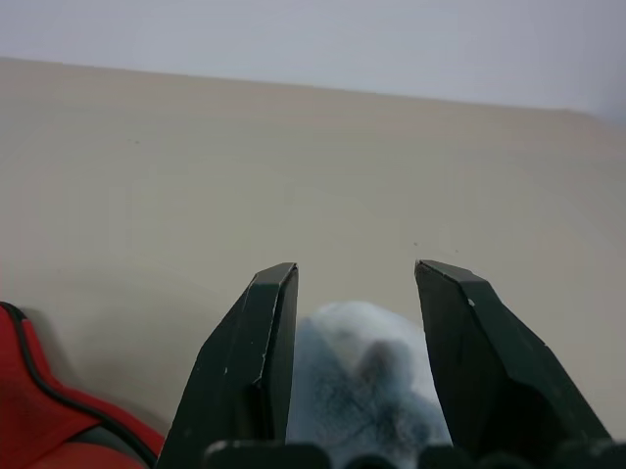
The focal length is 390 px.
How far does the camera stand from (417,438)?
90mm

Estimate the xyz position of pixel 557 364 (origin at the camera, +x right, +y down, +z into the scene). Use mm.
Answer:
(40, 21, 63)

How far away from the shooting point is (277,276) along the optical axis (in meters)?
0.08

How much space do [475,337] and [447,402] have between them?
2.0 cm

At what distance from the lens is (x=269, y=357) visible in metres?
0.06

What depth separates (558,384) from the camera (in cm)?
6.0

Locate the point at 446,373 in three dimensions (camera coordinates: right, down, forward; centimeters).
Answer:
(2.7, 2.9, 7.9)

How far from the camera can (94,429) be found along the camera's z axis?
145mm

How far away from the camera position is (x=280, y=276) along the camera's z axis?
83 millimetres

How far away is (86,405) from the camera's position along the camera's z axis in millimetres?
151

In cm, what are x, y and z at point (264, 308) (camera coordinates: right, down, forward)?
(-0.9, 1.4, 7.1)

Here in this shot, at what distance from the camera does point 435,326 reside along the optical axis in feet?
0.28

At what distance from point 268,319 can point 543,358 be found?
1.81 inches

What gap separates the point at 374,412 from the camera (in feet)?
0.31
